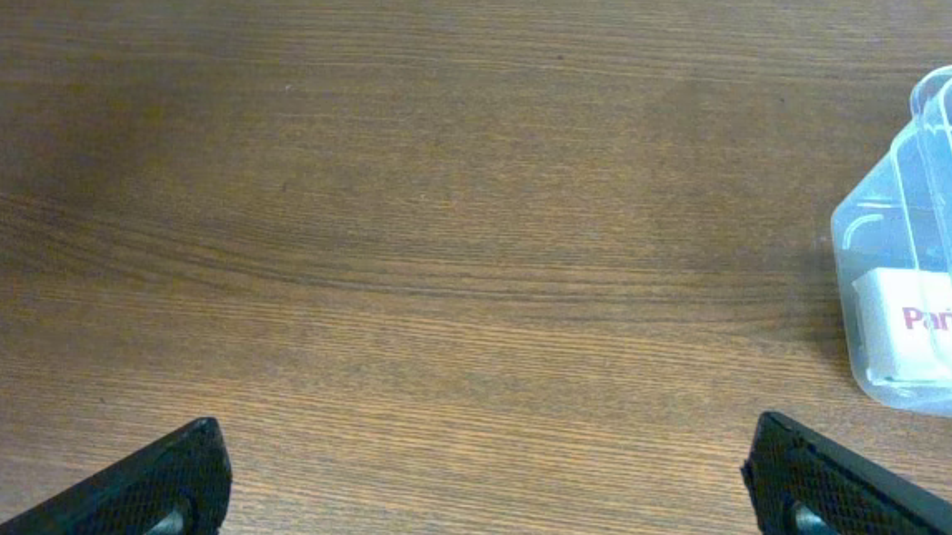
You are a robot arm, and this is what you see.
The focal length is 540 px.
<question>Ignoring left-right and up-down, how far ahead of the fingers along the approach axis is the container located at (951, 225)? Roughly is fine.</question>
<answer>12 centimetres</answer>
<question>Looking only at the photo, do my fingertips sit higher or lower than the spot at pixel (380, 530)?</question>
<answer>higher</answer>
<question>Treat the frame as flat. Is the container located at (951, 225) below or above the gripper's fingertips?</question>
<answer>above</answer>
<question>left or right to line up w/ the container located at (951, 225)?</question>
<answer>right</answer>
